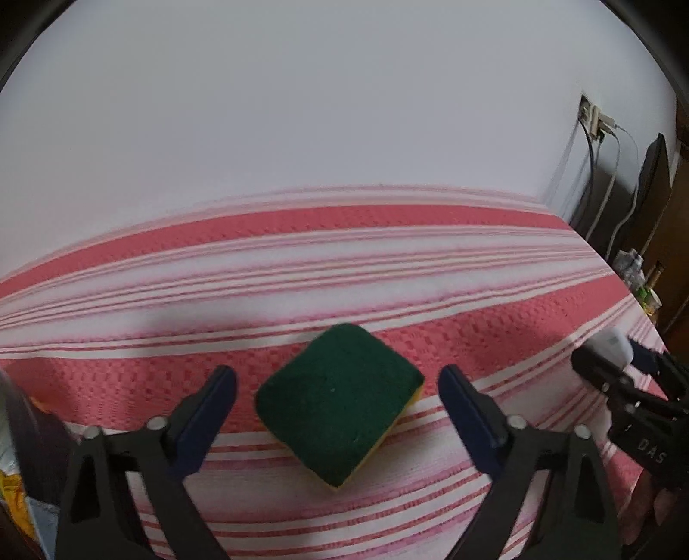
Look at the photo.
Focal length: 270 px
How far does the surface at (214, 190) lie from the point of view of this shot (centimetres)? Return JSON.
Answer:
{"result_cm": 32.8}
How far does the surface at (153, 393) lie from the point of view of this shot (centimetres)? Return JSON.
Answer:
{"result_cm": 14.9}
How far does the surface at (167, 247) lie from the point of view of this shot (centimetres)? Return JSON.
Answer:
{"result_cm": 26.6}
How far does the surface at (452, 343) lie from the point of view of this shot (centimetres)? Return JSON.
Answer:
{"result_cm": 20.0}
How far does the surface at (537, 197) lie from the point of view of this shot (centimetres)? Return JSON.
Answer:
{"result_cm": 54.6}
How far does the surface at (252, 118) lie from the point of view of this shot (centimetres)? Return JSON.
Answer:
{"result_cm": 26.9}
